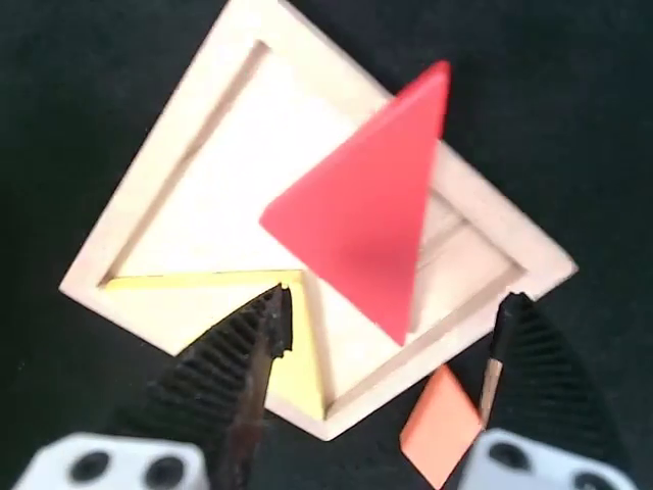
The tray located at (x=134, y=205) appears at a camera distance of 14.1 cm.
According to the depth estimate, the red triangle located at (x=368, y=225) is 13.7 cm from the camera.
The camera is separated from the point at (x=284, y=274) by 15.6 cm.
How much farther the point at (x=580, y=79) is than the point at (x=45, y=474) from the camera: 5.1 cm.
